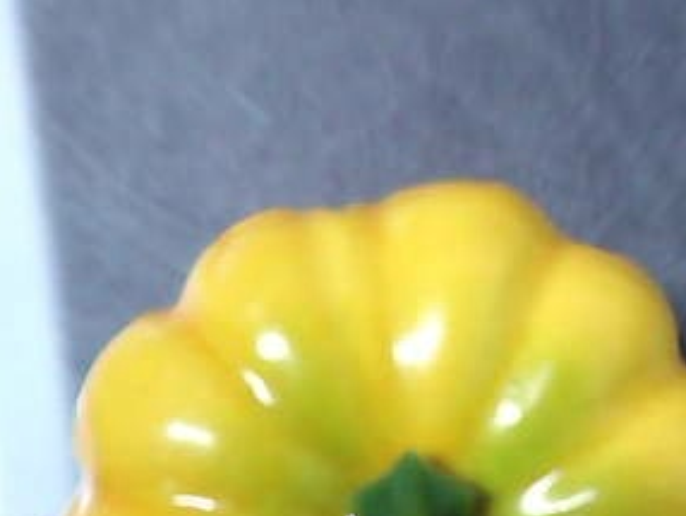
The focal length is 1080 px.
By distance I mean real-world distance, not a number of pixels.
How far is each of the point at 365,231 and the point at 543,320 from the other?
22 mm

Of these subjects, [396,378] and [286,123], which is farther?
[286,123]

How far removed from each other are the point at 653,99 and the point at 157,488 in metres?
0.128

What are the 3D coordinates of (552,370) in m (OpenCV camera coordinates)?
(0.021, 0.011, 0.109)

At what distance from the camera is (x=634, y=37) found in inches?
7.91

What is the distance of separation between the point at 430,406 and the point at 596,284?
2.2 centimetres

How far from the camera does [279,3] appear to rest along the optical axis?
0.705 ft

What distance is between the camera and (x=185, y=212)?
211 mm

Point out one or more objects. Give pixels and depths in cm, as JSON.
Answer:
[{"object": "pumpkin", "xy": [416, 423], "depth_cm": 10.8}]

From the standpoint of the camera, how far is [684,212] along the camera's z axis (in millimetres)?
194

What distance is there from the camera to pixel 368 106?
20.8cm

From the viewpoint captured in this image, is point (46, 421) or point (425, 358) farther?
point (46, 421)

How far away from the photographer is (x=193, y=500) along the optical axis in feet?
0.358

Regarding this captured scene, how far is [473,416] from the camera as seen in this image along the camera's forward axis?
10.8 cm

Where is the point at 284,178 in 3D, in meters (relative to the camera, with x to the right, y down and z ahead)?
(-0.011, -0.015, 0.209)

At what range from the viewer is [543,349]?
11.0cm

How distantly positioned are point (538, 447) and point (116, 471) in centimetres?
4.3

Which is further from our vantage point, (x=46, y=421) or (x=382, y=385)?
(x=46, y=421)
